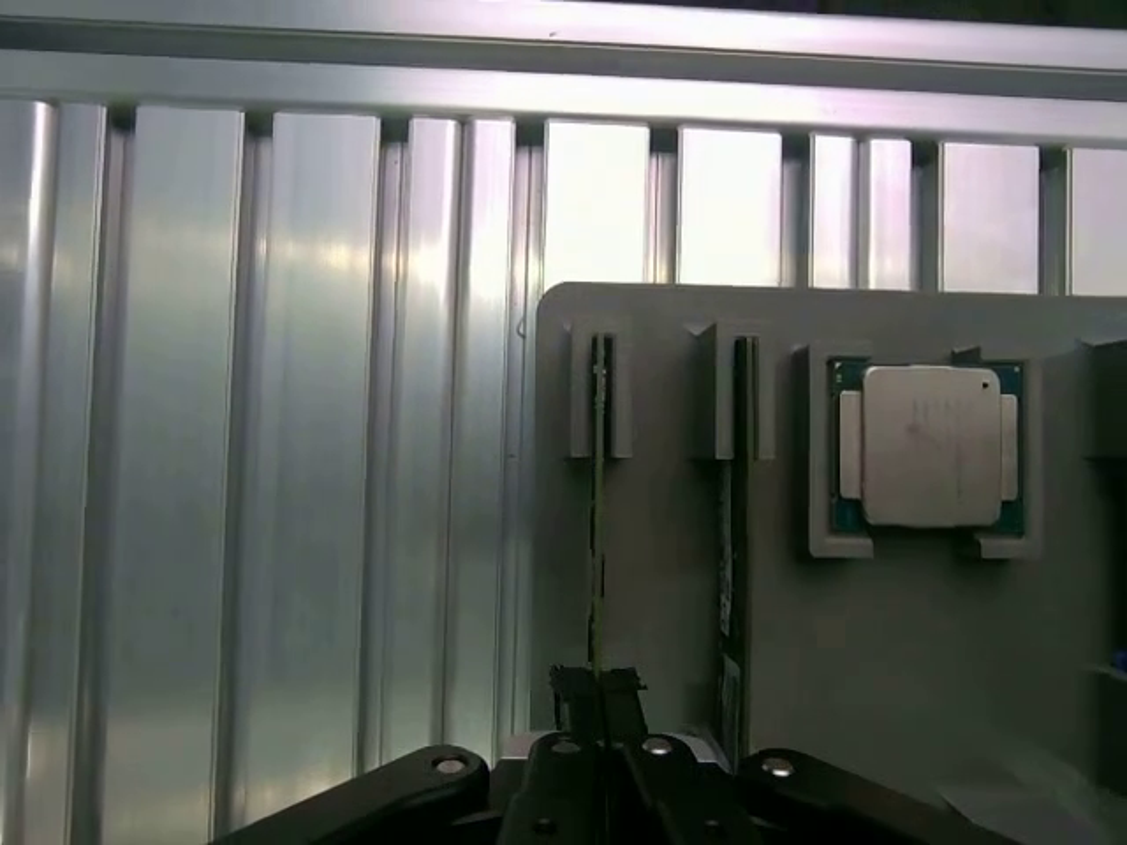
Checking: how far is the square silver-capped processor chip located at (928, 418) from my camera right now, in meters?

Somewhere near 0.184 m.

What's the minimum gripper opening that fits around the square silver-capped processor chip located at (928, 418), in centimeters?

3.8 cm

